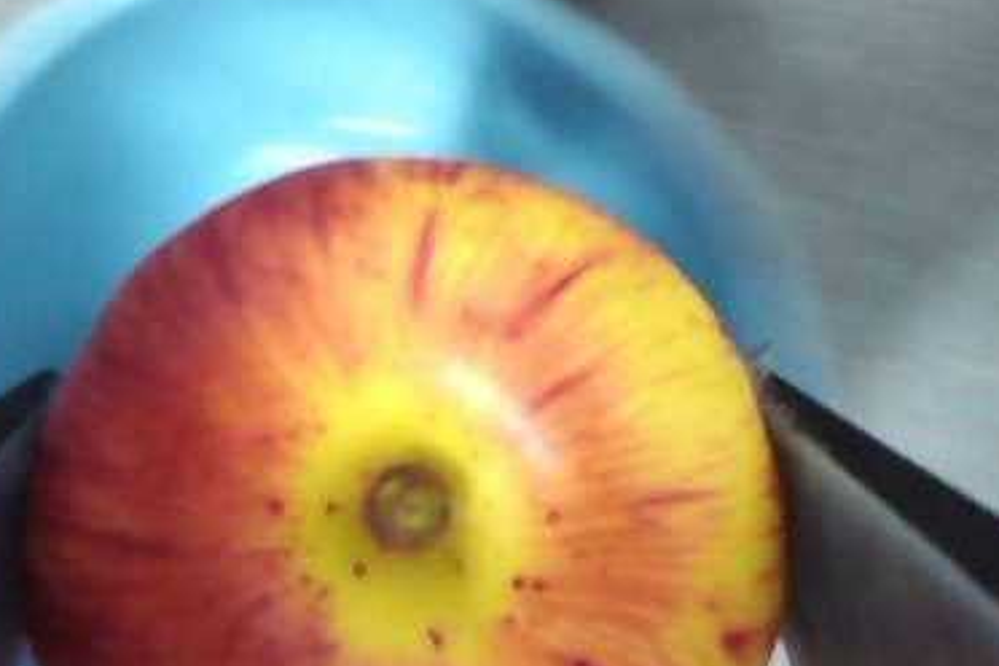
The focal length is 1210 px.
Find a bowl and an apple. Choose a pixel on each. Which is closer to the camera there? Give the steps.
Bowl: at (175, 132), depth: about 20.1 cm
Apple: at (409, 495), depth: about 9.8 cm
Comparison: 9.8 < 20.1
Closer: apple
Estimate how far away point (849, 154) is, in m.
0.198
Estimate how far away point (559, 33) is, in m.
0.172
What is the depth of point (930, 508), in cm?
10.1
